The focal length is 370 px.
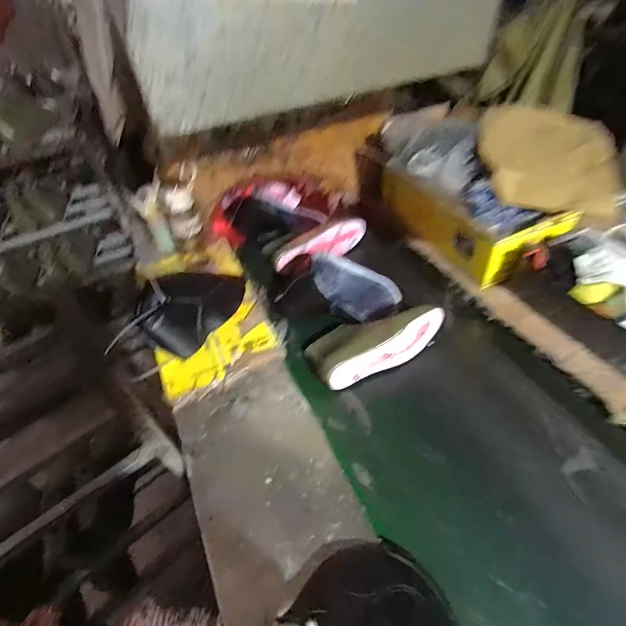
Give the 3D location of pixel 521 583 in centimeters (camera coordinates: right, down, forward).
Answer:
(27.4, 35.7, 48.4)

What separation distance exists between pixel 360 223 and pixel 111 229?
3.029 ft

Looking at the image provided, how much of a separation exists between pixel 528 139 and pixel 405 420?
1.990 feet

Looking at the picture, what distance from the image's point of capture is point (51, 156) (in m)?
1.093

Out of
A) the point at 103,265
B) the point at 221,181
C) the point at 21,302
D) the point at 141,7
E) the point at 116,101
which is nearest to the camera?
the point at 141,7

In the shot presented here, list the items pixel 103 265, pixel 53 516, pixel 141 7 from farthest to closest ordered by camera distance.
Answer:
pixel 103 265 > pixel 53 516 > pixel 141 7

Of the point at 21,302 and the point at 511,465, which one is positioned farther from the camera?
the point at 21,302

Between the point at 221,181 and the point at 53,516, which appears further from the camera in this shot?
the point at 221,181

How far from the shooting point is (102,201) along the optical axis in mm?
1256

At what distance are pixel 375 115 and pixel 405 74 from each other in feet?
0.963

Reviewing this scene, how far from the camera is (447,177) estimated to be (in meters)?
0.765

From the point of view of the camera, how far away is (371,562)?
18.70 inches

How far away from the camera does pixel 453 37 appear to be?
2.112 feet

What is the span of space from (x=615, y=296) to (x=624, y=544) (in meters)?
0.391

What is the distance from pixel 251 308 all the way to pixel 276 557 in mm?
478

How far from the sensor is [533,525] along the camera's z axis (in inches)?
20.98

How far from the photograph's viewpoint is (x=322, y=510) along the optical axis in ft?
1.750

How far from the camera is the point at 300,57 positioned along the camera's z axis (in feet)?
1.794

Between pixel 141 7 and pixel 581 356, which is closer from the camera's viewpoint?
pixel 141 7

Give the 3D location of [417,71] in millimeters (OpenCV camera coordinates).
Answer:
(189, -437, 665)

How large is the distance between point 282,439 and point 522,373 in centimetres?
46.7

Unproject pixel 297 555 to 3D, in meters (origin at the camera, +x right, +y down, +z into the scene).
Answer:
(-0.021, 0.331, 0.502)

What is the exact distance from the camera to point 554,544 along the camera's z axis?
518 mm
